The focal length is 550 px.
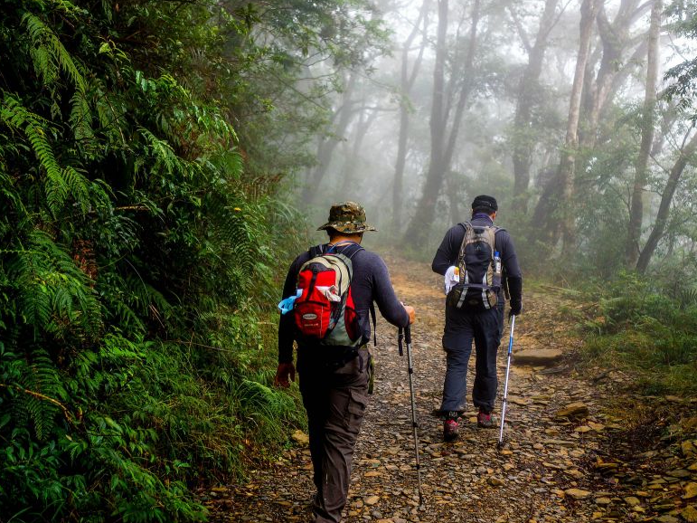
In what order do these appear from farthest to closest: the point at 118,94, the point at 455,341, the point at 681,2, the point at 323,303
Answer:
the point at 681,2 → the point at 455,341 → the point at 118,94 → the point at 323,303

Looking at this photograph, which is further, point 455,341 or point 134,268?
point 455,341

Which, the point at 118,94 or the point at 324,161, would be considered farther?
the point at 324,161

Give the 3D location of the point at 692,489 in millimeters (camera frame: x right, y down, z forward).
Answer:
(2834, 1878, 4306)

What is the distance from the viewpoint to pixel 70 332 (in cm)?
374

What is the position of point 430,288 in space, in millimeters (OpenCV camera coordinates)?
(2404, 777, 15875)

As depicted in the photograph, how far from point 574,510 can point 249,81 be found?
7748 millimetres

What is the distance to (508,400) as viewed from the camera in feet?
23.2

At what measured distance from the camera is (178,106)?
5.06 meters

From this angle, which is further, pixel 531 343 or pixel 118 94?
pixel 531 343

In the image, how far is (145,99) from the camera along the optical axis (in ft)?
15.9

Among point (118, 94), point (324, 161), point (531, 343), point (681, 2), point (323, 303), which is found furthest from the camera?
point (324, 161)

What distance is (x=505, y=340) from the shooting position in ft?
33.3

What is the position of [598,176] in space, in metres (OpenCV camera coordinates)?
(8.47, -2.86, 18.06)

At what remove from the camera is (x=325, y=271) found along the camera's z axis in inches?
146

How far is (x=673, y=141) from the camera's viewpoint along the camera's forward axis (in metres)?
18.6

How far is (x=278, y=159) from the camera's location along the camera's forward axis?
1366 cm

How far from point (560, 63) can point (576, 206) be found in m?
22.9

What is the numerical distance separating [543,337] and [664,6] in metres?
14.4

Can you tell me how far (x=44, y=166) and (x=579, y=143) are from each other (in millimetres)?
19788

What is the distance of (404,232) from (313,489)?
23.8 meters

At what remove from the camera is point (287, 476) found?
190 inches

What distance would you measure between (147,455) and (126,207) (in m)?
1.93
